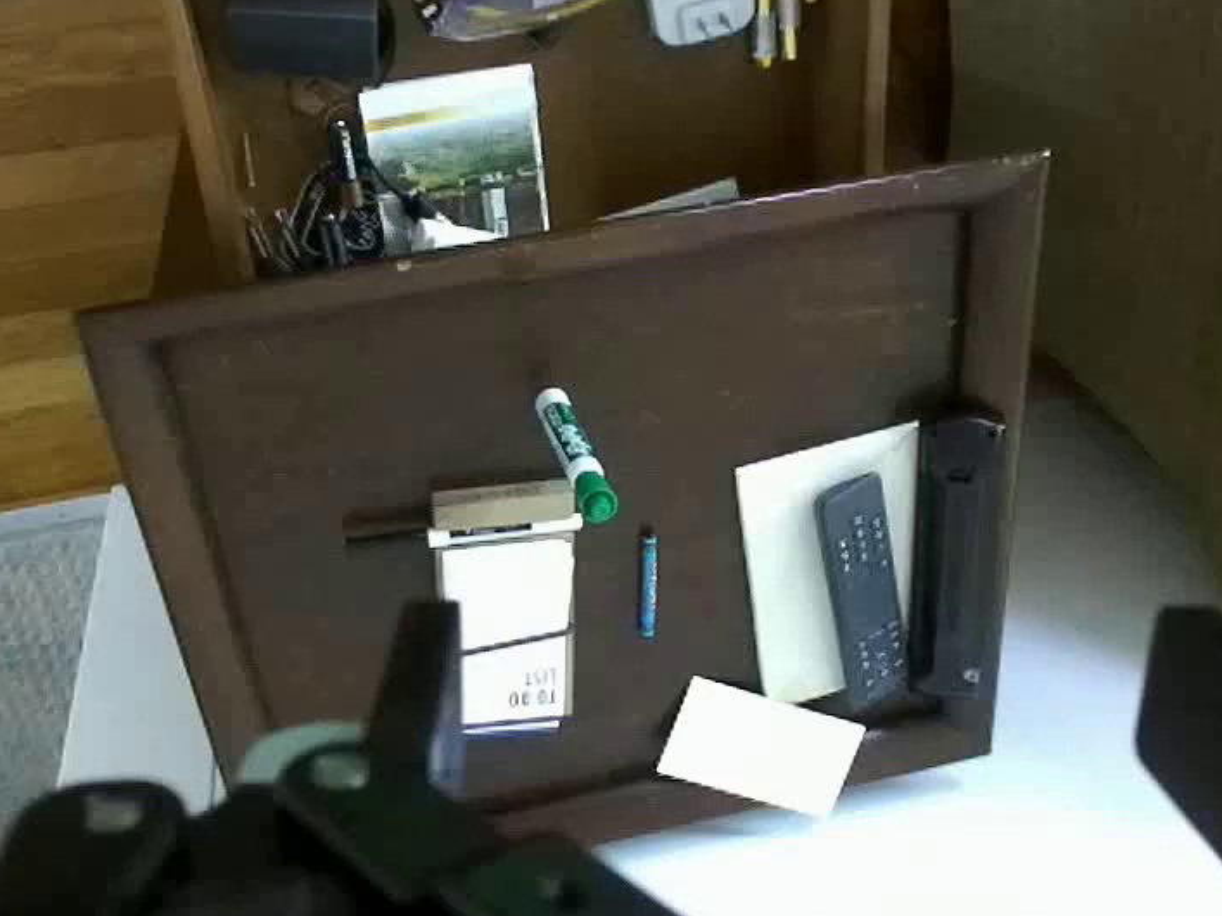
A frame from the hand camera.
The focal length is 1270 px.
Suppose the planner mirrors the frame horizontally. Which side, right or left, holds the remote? left
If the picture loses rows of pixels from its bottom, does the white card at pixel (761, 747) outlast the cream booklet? no
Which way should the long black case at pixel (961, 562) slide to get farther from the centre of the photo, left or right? right
